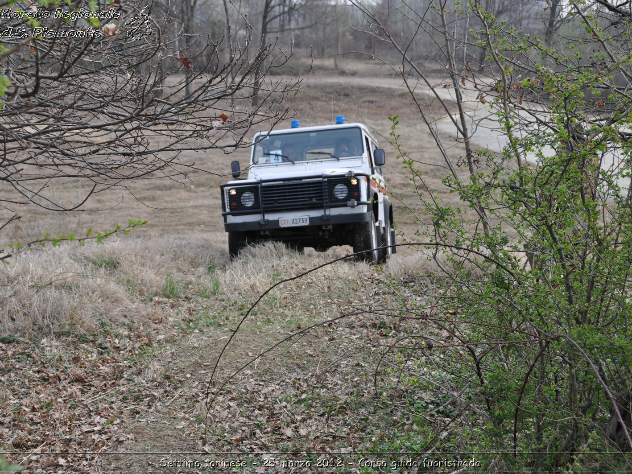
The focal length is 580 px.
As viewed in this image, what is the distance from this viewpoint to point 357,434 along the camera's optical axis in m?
3.66

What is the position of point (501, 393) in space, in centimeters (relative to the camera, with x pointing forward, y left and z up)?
(277, -89, -75)

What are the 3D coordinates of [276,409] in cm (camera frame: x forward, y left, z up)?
(405, 28, -121)

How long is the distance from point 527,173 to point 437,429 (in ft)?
4.93

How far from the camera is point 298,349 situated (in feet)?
16.5

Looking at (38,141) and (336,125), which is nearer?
(38,141)

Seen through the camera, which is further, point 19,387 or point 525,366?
point 19,387

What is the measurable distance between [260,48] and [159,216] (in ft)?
46.2

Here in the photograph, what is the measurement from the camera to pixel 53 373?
453cm

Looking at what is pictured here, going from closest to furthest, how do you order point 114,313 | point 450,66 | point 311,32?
1. point 450,66
2. point 114,313
3. point 311,32

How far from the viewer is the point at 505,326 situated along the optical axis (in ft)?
8.97

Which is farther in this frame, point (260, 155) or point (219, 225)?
point (219, 225)

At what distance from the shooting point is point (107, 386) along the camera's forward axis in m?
4.49

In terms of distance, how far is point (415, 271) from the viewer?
6.85m

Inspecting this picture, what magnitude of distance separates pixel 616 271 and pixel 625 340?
32 cm

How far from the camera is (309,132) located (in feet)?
29.3

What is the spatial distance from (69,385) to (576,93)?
3.98 meters

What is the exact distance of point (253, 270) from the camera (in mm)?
7042

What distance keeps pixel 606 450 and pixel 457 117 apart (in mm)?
29258

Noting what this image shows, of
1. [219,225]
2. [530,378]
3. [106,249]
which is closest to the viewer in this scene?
[530,378]

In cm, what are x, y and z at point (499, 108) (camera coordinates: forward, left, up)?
(308, -98, 69)

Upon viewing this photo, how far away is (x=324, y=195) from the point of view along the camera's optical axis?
766 cm

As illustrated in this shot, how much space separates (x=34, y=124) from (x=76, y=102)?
24 centimetres
